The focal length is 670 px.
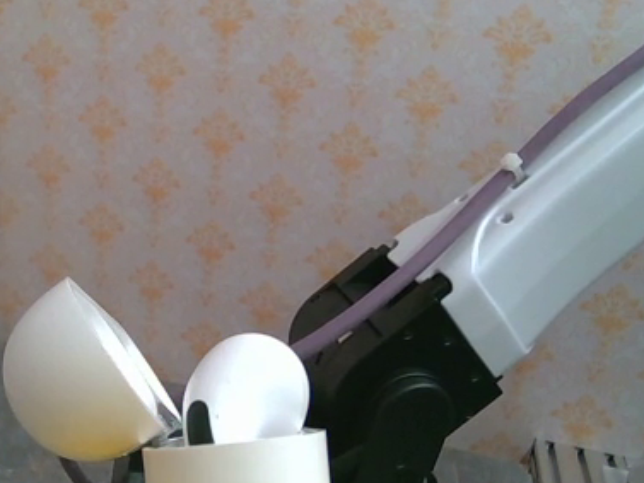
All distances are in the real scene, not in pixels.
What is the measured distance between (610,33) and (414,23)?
172 mm

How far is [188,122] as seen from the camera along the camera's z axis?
73.5cm

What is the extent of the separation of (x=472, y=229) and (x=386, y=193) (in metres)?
0.437

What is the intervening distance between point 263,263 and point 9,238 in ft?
1.106

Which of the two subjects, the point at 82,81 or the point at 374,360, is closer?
the point at 374,360

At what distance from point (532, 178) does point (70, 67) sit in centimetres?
61.4

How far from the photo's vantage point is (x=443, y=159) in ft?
2.279

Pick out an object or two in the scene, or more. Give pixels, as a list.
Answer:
- lid (82,371)

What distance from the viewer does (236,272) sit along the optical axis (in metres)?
0.766

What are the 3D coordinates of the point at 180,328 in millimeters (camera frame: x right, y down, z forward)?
(-172, 106, 798)

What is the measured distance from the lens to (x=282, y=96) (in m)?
0.709

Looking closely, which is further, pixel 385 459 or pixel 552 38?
pixel 552 38

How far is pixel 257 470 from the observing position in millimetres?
66

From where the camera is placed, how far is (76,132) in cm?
76.3

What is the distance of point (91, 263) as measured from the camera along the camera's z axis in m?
0.801

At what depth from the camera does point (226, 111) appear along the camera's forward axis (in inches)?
28.51

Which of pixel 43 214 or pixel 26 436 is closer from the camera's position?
pixel 26 436

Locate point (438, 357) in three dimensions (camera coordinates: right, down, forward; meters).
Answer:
(0.044, 0.045, 0.263)
